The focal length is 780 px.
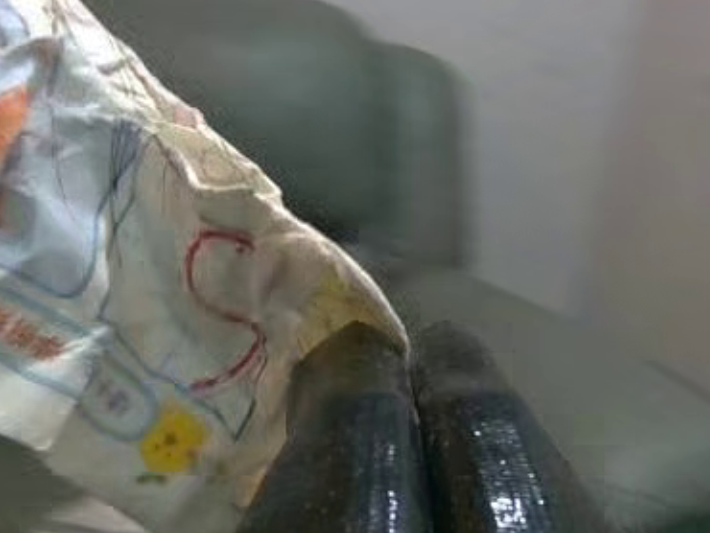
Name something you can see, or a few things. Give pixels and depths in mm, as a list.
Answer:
- wrapper (81, 236): 130 mm

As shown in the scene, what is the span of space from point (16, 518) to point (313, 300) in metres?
0.824

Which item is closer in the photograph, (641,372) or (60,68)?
(60,68)

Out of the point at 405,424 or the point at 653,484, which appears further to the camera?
the point at 653,484

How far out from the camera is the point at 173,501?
0.128 metres

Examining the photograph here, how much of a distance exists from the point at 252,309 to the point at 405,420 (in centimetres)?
5.4

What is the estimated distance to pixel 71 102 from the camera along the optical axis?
13.6 cm

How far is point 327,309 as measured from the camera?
108mm

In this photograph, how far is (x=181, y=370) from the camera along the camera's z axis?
0.126 meters

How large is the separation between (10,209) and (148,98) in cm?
3.1

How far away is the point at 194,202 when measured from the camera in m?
0.125

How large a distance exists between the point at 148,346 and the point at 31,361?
21 millimetres

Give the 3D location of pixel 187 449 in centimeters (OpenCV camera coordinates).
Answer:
(-2.8, 3.0, 12.6)

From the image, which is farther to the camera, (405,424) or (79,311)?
(79,311)

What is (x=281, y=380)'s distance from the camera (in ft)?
0.381

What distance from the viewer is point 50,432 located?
12.9 cm

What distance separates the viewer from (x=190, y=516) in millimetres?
128

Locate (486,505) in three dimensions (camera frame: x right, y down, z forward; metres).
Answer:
(0.010, 0.019, 0.061)
